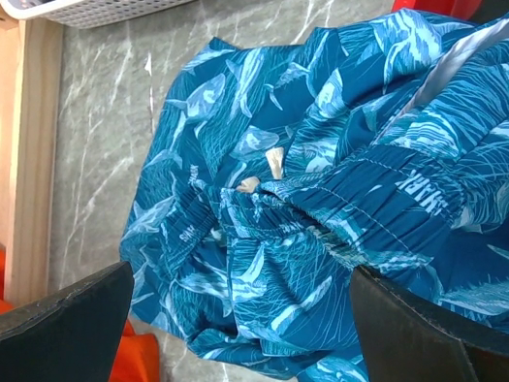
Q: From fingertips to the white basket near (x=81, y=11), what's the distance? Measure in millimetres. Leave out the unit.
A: 416
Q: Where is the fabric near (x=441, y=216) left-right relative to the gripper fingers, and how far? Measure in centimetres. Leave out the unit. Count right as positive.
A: 6.8
